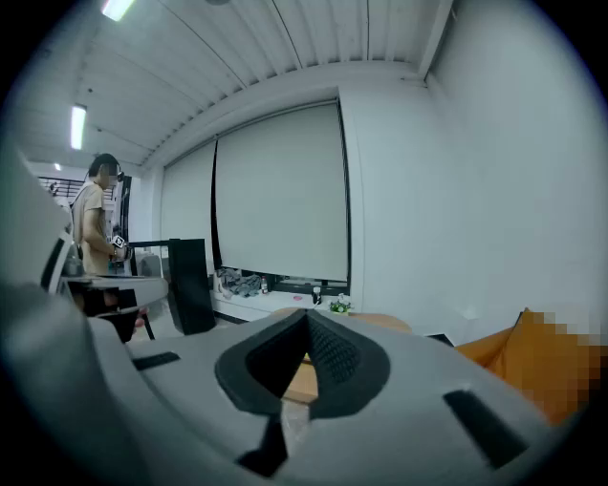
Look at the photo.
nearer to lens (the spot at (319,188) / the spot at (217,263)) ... spot at (319,188)
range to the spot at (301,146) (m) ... 1.34
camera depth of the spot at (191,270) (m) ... 1.25
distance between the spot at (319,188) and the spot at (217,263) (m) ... 1.69
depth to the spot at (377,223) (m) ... 1.06
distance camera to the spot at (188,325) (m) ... 1.13
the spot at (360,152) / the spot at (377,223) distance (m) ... 0.62
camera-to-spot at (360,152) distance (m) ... 1.04
